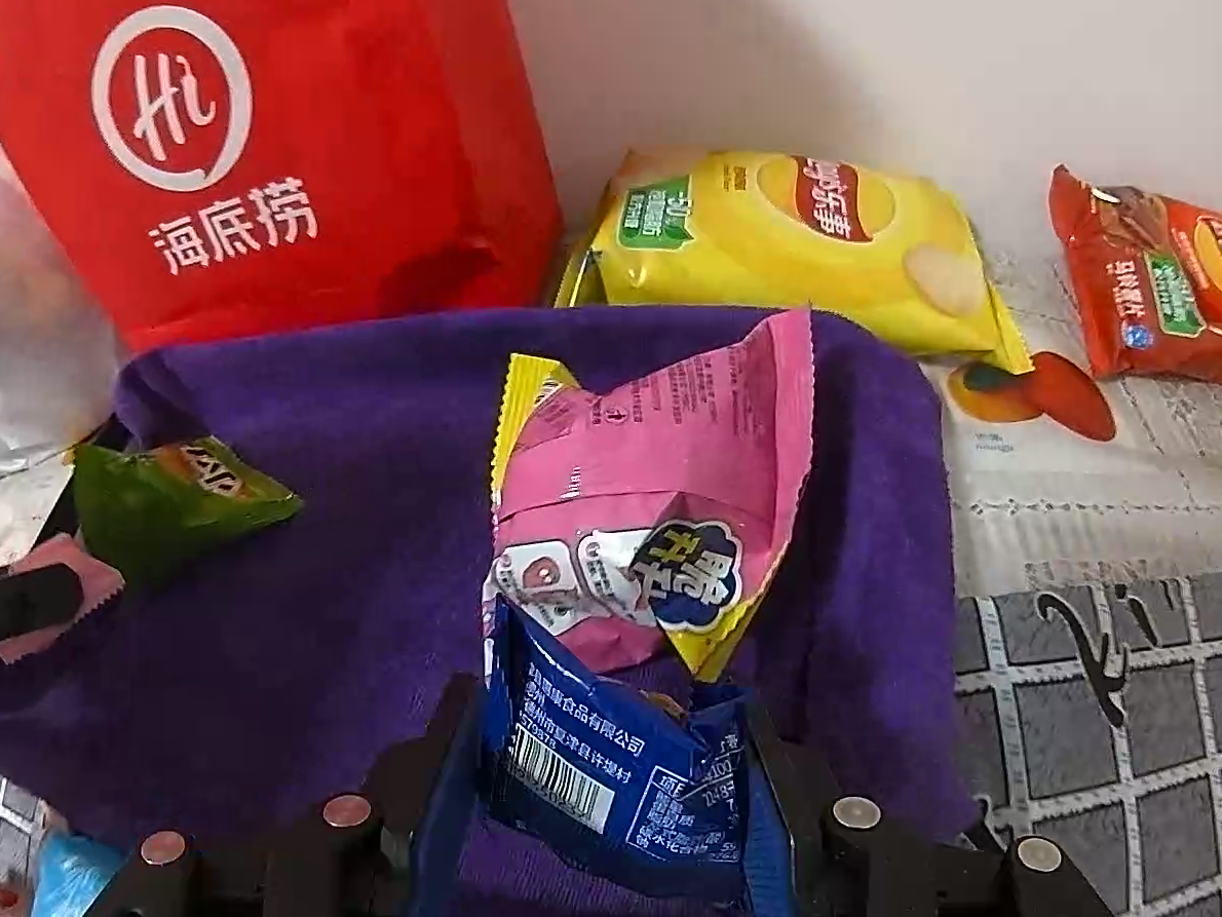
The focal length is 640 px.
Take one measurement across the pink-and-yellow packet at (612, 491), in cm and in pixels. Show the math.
Real size ≈ 7.7 cm
Edges: (492, 488), (804, 496)
Apparent size = √((804 − 492)² + (496 − 488)²) = 312 px
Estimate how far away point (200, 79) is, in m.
0.15
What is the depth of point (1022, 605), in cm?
16.1
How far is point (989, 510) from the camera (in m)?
0.19
